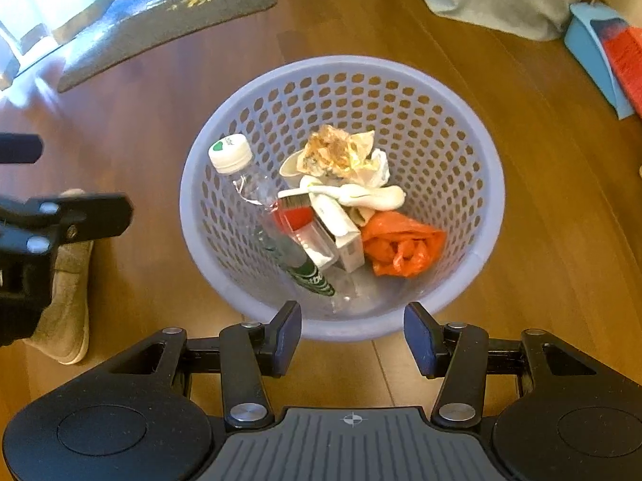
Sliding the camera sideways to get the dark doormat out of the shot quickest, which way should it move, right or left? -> right
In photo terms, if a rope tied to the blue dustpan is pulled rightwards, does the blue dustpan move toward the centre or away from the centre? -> away from the centre
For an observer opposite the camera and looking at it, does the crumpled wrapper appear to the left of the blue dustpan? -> no
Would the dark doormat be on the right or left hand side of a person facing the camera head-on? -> right
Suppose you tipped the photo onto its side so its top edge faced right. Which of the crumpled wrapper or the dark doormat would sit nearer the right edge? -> the dark doormat
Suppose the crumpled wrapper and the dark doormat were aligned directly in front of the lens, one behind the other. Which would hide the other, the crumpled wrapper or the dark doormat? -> the crumpled wrapper
